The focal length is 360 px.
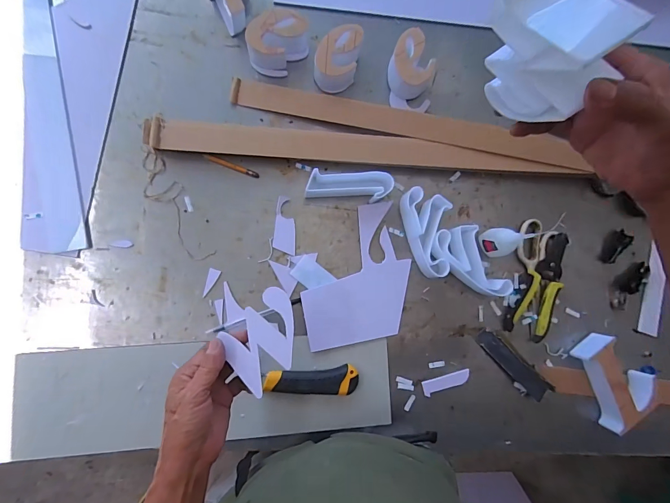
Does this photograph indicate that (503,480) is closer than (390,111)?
No

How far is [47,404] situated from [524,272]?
71.4cm

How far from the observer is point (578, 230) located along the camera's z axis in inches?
23.17

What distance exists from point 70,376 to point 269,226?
336mm

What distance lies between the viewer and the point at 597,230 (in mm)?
594

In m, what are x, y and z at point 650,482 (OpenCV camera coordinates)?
(1.098, 0.804, 1.238)

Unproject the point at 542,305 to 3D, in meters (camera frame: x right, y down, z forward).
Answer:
(0.331, 0.086, 0.567)

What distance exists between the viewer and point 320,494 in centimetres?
31.4

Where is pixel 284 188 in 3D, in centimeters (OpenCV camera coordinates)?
(-7.7, -9.6, 54.5)

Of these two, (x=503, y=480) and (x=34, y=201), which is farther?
(x=503, y=480)

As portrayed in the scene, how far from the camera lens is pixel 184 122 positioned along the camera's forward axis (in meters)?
0.523

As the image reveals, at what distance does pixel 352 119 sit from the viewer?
0.565 m

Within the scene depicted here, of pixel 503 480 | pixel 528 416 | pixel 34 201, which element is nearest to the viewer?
pixel 34 201

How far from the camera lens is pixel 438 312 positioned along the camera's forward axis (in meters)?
0.560

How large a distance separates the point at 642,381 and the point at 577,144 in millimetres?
456

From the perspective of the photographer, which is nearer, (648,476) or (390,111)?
(390,111)

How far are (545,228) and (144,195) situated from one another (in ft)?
2.085

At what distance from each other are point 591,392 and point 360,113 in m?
0.584

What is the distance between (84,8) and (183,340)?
0.524m

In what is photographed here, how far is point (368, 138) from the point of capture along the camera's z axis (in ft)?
1.844

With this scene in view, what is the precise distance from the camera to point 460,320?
56.2 cm

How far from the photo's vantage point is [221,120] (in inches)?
21.66

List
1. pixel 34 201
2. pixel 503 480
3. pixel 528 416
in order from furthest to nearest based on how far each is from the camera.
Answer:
pixel 503 480 > pixel 528 416 > pixel 34 201
